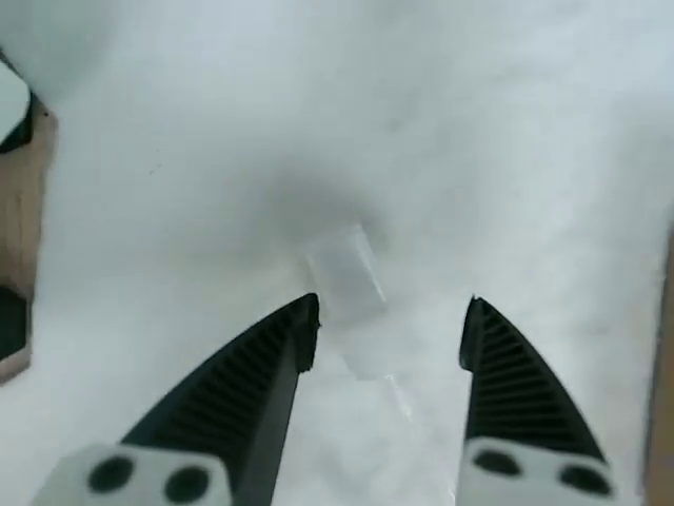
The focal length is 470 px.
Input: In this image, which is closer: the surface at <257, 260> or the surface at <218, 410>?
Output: surface at <218, 410>
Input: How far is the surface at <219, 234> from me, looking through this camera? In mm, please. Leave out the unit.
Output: 137
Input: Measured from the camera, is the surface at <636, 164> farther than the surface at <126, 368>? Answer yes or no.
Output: Yes
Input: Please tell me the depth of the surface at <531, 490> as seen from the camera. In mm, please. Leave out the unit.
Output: 72
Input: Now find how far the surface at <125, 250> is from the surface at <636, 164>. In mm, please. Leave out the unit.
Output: 165
